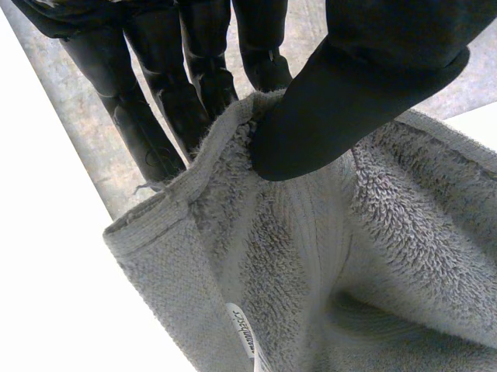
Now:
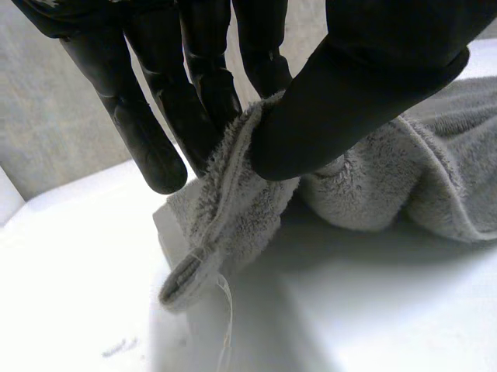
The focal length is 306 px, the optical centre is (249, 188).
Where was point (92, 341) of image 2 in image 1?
out of view
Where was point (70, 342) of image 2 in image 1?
out of view
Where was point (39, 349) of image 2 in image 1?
out of view
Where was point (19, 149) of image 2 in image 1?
[120, 188]
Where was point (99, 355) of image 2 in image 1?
out of view
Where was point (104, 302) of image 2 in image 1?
out of view
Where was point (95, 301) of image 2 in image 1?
out of view
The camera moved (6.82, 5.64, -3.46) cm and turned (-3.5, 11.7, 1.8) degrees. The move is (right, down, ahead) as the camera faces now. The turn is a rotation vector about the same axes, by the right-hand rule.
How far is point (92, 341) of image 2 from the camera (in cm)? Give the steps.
In image 1: out of view, so can't triangulate
Estimated depth: about 23.1 cm
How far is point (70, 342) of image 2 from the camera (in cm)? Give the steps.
In image 1: out of view, so can't triangulate
Estimated depth: about 23.8 cm
